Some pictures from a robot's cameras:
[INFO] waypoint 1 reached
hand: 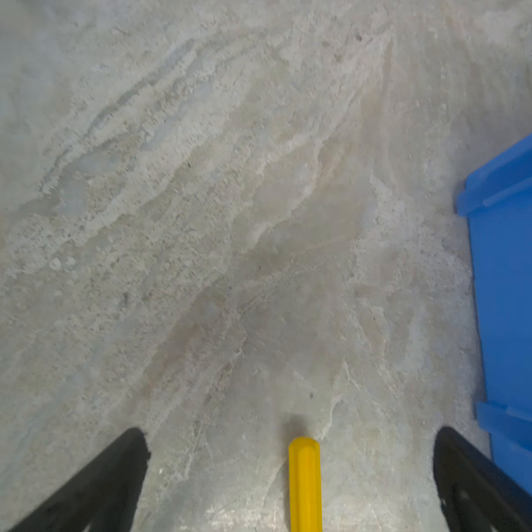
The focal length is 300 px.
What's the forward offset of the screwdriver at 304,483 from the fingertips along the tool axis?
3.4 centimeters.
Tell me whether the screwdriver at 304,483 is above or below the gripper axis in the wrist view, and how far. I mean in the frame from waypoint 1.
Down by 7.9 centimeters.
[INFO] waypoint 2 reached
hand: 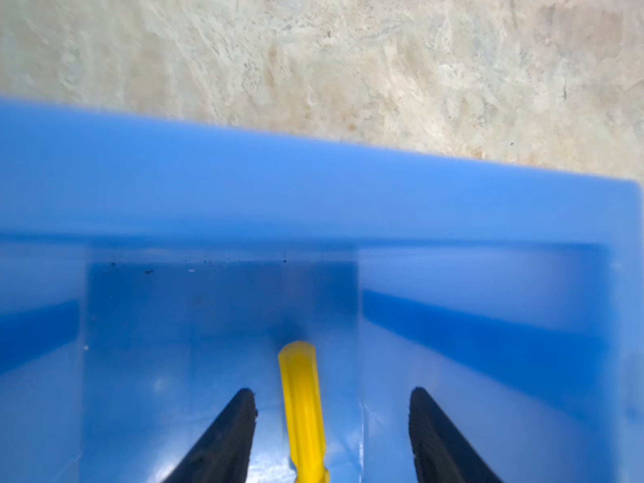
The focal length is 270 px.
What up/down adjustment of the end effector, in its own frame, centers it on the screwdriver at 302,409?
Down by 2.7 centimeters.
